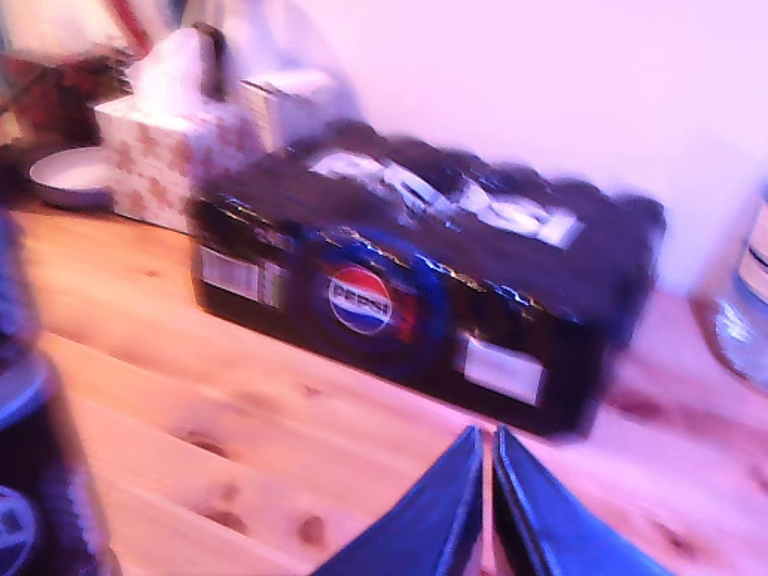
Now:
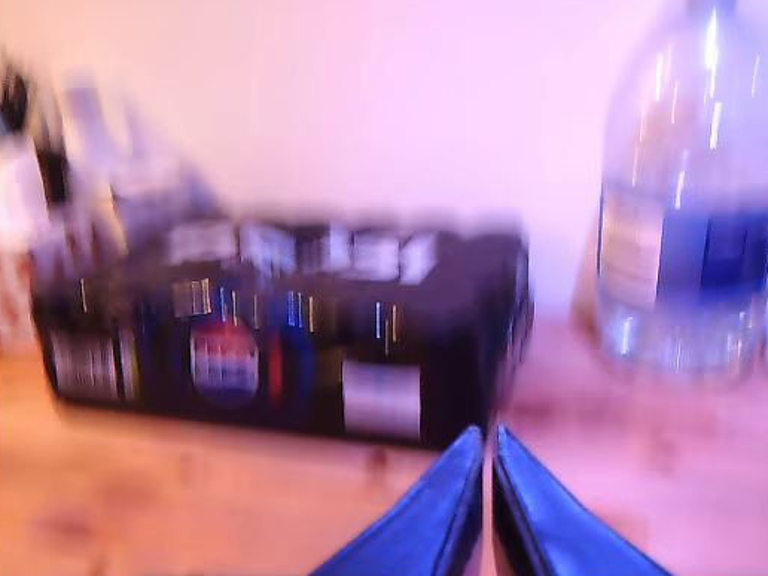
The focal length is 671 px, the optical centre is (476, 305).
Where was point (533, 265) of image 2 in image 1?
[660, 245]
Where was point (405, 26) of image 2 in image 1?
out of view
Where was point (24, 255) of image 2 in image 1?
[177, 150]
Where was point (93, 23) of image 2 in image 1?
out of view
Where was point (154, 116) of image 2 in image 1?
[309, 22]
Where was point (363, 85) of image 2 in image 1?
[527, 31]
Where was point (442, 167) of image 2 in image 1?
[590, 130]
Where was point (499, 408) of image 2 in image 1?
[606, 394]
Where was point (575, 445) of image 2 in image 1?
[677, 450]
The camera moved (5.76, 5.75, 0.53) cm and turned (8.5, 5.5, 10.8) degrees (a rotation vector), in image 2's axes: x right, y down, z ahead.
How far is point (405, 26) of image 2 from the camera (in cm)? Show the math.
In image 1: out of view, so can't triangulate
Depth: about 65.1 cm
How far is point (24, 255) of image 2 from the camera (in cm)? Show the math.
In image 1: (177, 150)
Lens distortion: small
With the camera's turn undone = (177, 150) rotated by (-8.5, -5.5, -10.8) degrees = (87, 313)
Parallax in x = 87 - 24 = 63 px
Pixels from centre = 87 - 476 = -389 px
Depth = (focal length * move right - pixels from centre * move ahead) / parallax = (671 * 5.76 - (-389) * 0.53) / 63 = (3864.96 - (-206.17)) / 63 = 4071.13 / 63 = 64.6 cm
